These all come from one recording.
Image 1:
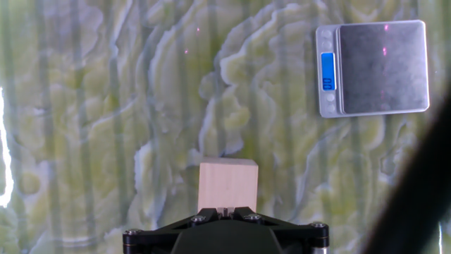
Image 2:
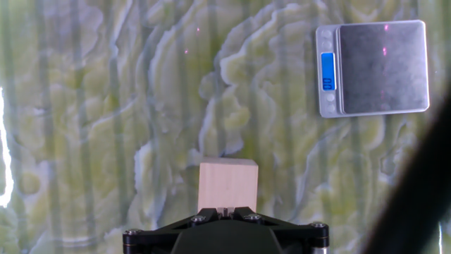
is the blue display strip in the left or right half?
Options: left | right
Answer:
right
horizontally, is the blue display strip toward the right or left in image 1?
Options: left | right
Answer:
right
